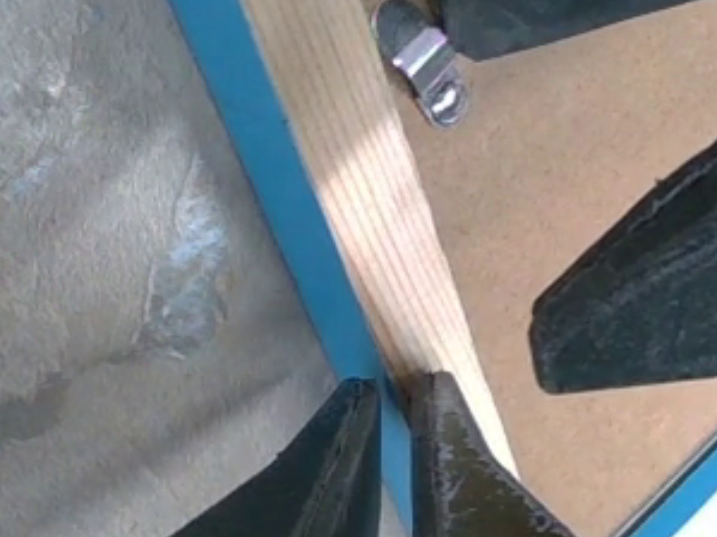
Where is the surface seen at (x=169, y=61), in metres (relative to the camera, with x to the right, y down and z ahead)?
(-0.023, -0.026, 0.129)

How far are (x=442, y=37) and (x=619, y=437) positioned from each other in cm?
10.1

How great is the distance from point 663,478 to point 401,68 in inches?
4.90

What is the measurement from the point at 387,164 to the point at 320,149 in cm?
1.0

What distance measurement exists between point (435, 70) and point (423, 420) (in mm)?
48

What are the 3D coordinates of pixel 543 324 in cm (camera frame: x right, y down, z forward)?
(1.8, 0.5, 9.9)

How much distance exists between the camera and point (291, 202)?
0.135 metres

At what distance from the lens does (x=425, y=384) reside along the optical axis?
141 mm

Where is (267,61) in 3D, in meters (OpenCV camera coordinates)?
(-0.010, -0.024, 0.117)

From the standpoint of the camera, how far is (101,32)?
123 mm

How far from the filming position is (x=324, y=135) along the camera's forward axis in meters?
0.124

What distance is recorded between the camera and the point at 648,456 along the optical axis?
212 millimetres

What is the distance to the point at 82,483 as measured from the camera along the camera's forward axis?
14.6 centimetres

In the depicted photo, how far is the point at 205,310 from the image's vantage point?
14.7cm

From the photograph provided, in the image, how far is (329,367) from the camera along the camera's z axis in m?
0.164

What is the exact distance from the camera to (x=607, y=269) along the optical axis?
93 millimetres

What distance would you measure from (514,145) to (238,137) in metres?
0.045

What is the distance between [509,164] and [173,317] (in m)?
0.055
